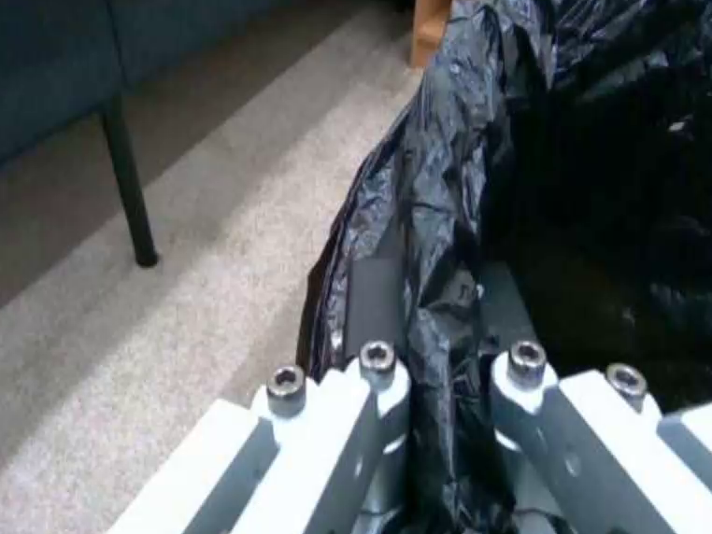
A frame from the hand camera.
<question>How far from the camera would you say the point at column 15, row 197 is, in millimetres?</question>
<answer>698</answer>
<question>How far are the point at column 15, row 197 and the point at column 180, row 47 from each other, in millimetres?</question>
<answer>351</answer>
<question>Using depth, how far is the point at column 81, row 302 from the point at column 178, row 366, in millimetres?</question>
<answer>155</answer>
<question>Tell me which of the point at column 509, row 44 and the point at column 81, row 302 sits nearer to the lens.</question>
<answer>point at column 509, row 44</answer>
<question>Tell me the distance between the point at column 509, row 44 and the point at column 0, row 248. Answer in millimetres.</question>
<answer>718</answer>
<question>how far away is the point at column 15, row 499 from the camera in this shot
Answer in millimetres.</question>
<answer>430</answer>
<question>distance camera the point at column 180, row 47
Answer in millimetres.</question>
<answer>553</answer>
<question>In this picture, how far from the camera is the point at column 178, row 366, in millimetres?</question>
<answer>530</answer>
